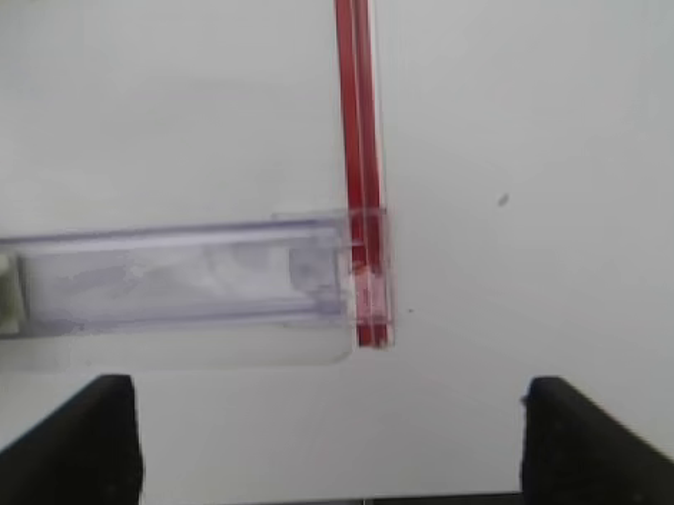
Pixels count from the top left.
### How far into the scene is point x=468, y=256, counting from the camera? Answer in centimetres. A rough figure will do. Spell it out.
twenty-three centimetres

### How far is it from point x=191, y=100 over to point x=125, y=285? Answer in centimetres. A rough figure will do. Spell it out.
six centimetres

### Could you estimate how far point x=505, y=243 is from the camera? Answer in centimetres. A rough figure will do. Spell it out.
twenty-three centimetres

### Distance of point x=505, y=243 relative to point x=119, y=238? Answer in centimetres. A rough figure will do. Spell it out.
twelve centimetres

